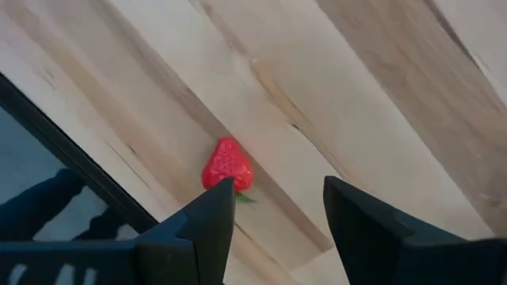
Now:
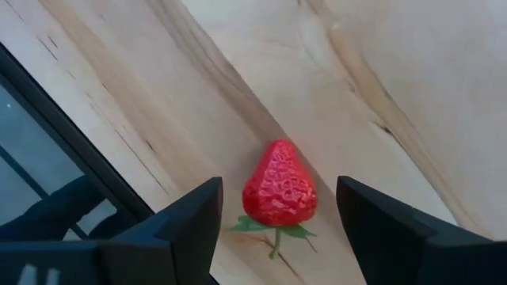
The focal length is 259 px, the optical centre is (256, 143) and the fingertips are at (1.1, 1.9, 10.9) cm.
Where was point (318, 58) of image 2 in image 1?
[246, 81]
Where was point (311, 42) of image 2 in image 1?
[240, 71]
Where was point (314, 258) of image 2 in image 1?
[256, 218]
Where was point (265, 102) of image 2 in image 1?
[214, 112]
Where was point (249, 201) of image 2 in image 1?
[203, 176]
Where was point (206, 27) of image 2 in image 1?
[168, 61]
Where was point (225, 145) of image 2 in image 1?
[188, 144]
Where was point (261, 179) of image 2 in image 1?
[212, 163]
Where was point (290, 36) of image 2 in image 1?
[226, 67]
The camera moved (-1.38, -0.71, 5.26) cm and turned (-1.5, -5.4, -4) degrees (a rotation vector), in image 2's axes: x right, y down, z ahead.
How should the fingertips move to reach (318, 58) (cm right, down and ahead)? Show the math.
Match in image 1: (246, 81)
Lens distortion: small
With the camera's turn undone = (246, 81) rotated by (1.5, 5.4, 4) degrees = (275, 74)
Disparity in x = 275 - 318 = -43 px
Pixels from centre = 275 - 256 = 19 px
Depth = (focal length * move right - pixels from centre * move ahead) / disparity = (259 * (-1.38) - 19 * 5.26) / (-43) = (-357.42 - 99.94) / (-43) = -457.36 / (-43) = 10.6 cm
Right of the camera = (x - centre x) * depth / focal length = (318 - 256) * 10.6 / 259 = 2.5 cm
Down from the camera = (y - centre y) * depth / focal length = (58 - 143) * 10.6 / 259 = -3.5 cm
From the fingertips = (right, down, depth) - fingertips = (2.5, -3.5, 10.6) - (1.1, 1.9, 10.9) = (1.4, -5.4, -0.3) cm
Between the fingers? no
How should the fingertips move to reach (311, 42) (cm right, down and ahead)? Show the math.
Match in image 1: (240, 71)
Lens distortion: small
With the camera's turn undone = (240, 71) rotated by (1.5, 5.4, 4) degrees = (270, 64)
Disparity in x = 270 - 311 = -41 px
Pixels from centre = 270 - 256 = 14 px
Depth = (focal length * move right - pixels from centre * move ahead) / disparity = (259 * (-1.38) - 14 * 5.26) / (-41) = (-357.42 - 73.64) / (-41) = -431.06 / (-41) = 10.5 cm
Right of the camera = (x - centre x) * depth / focal length = (311 - 256) * 10.5 / 259 = 2.2 cm
Down from the camera = (y - centre y) * depth / focal length = (42 - 143) * 10.5 / 259 = -4.1 cm
From the fingertips = (right, down, depth) - fingertips = (2.2, -4.1, 10.5) - (1.1, 1.9, 10.9) = (1.1, -6.0, -0.4) cm
Between the fingers? no
